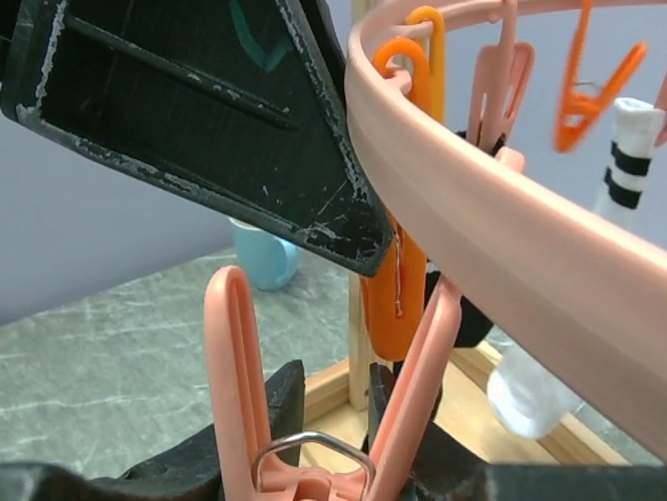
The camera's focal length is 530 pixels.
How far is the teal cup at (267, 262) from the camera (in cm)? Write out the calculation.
True size ≈ 8.1 cm
Edges: (233, 248), (294, 273)
Size in the image = √((294 − 233)² + (273 − 248)²) = 66 px
Distance = focal length × true size / size in the image = 530 × 8.1 / 66 = 65.0 cm
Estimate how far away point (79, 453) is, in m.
0.505
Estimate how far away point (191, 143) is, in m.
0.119
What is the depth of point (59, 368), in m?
0.582
